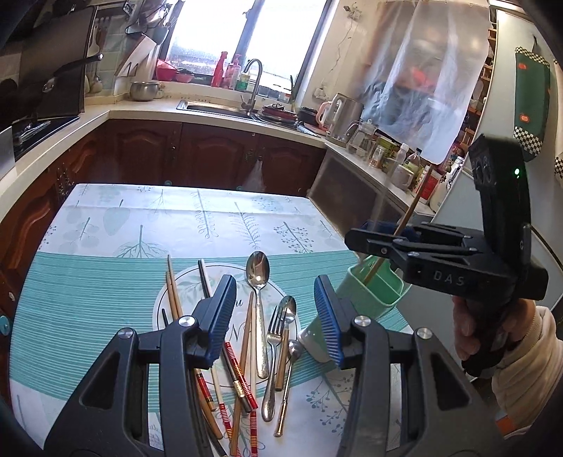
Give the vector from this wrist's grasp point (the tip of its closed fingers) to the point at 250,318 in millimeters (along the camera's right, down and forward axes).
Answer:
(-35, 97, 151)

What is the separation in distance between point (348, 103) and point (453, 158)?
694 mm

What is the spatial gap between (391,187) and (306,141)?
504 millimetres

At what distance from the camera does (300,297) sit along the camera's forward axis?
34.9 centimetres

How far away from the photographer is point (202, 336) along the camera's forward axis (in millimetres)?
72

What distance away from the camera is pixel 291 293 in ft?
1.151

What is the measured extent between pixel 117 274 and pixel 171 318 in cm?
11.3

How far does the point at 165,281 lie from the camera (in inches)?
11.20

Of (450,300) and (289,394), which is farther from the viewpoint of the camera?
(450,300)

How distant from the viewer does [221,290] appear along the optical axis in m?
0.102

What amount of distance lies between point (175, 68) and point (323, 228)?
137.5 cm

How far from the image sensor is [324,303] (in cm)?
9.7

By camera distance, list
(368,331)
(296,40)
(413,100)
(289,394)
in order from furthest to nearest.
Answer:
(296,40) > (413,100) > (289,394) > (368,331)

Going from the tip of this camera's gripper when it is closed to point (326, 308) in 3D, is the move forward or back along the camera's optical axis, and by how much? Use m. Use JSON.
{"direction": "back", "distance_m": 0.037}

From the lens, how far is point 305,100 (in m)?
1.529

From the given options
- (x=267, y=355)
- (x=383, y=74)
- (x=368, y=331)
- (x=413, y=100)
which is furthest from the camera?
(x=383, y=74)

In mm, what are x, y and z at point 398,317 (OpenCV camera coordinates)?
(248, 189, 360)

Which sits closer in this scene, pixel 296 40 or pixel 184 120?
pixel 184 120

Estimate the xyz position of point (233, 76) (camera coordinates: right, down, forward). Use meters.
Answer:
(-0.294, -1.033, 1.247)

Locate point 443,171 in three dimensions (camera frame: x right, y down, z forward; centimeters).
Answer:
(75.7, -23.9, 74.6)

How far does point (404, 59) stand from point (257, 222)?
4.973 ft

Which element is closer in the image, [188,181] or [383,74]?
[188,181]

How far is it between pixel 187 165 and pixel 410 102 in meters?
1.332

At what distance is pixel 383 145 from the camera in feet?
3.465

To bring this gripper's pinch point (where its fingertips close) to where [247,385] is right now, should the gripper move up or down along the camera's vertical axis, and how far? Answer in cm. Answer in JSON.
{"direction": "down", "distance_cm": 14.3}

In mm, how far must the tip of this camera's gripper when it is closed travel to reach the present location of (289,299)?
208

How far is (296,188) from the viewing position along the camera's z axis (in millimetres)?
1252
